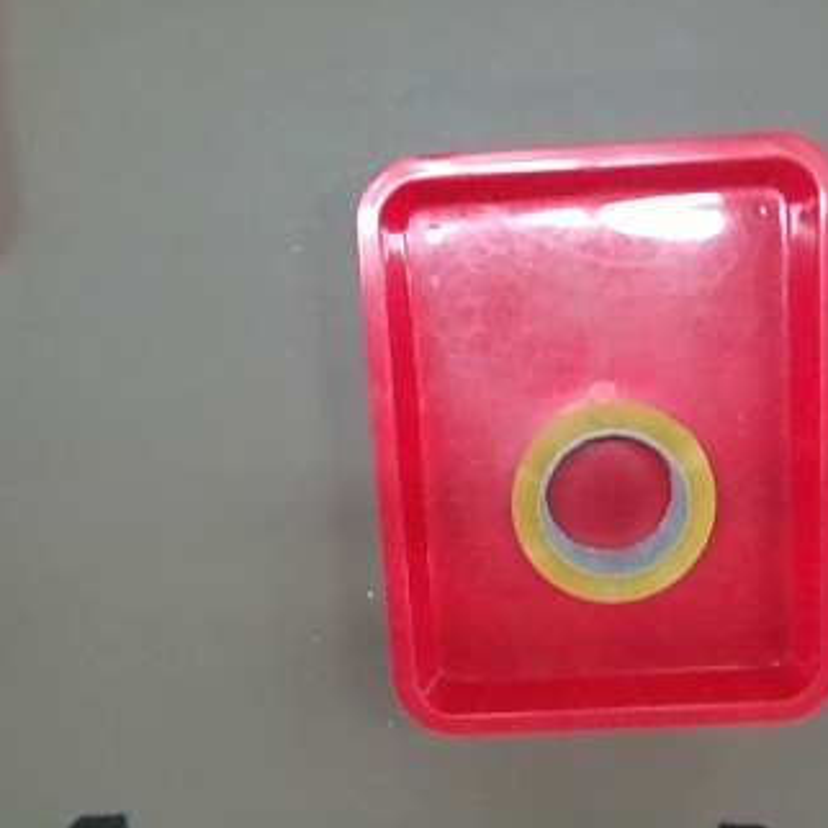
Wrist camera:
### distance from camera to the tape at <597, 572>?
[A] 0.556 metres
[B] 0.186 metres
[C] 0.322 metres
[A]

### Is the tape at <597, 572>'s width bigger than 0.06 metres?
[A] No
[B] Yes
[B]

